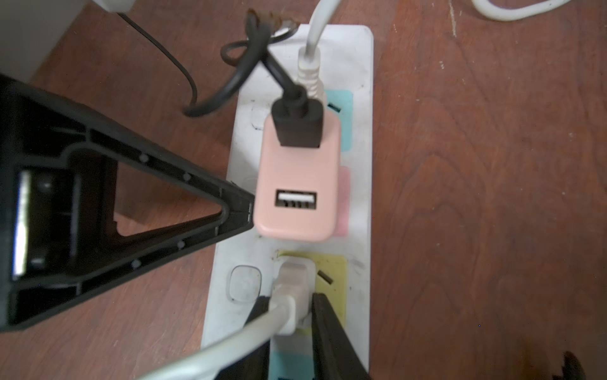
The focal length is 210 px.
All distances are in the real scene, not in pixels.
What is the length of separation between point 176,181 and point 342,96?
3.67 inches

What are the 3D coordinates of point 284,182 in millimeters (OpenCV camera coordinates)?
(-4, -2, 65)

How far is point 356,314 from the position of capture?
9.7cm

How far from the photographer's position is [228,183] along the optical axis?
97 millimetres

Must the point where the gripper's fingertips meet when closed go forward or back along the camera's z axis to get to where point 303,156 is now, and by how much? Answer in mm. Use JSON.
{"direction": "back", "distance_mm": 29}

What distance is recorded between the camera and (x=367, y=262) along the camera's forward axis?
0.10 metres

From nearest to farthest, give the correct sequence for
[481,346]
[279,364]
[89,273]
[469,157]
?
1. [89,273]
2. [279,364]
3. [481,346]
4. [469,157]

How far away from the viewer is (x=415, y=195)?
134 millimetres

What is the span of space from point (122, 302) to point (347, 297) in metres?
0.14

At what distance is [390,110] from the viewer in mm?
147

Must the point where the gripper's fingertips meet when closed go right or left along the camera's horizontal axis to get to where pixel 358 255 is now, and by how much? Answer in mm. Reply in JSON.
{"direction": "right", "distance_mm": 29}

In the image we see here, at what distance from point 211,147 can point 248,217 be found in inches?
2.73

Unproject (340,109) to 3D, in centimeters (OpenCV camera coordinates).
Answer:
(2.4, -4.1, 11.8)

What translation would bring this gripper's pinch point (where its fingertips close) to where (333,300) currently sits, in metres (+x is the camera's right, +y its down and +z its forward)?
(0.016, -0.003, 0.003)

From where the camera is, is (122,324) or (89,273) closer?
(89,273)

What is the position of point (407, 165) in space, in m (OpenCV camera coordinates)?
(0.072, -0.014, 0.139)

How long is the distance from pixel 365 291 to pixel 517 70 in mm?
177

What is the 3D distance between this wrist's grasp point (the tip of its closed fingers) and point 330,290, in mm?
17

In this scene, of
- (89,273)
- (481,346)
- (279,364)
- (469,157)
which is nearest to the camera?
(89,273)

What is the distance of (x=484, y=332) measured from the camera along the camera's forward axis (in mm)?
117

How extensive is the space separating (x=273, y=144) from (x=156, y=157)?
4.9 cm

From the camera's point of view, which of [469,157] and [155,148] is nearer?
[155,148]

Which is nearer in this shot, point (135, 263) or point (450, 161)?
point (135, 263)

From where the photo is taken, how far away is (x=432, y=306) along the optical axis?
12.1cm

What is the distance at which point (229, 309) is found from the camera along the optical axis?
10.1 cm

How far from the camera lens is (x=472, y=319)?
118mm

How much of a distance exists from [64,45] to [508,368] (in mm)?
375
